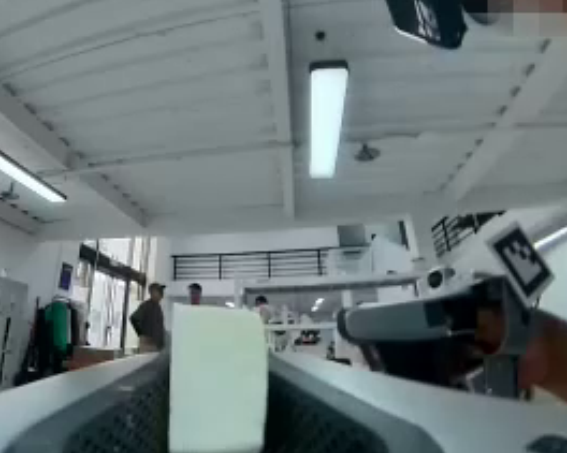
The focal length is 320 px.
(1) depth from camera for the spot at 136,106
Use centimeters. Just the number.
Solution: 212.1
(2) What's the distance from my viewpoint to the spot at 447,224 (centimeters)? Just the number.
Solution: 842.7
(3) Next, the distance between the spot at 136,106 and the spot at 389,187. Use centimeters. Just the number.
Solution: 298.6
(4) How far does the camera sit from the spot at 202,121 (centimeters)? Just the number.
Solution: 240.5
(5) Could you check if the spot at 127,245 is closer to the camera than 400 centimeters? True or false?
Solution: False.
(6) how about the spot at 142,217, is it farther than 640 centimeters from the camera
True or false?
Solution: False.
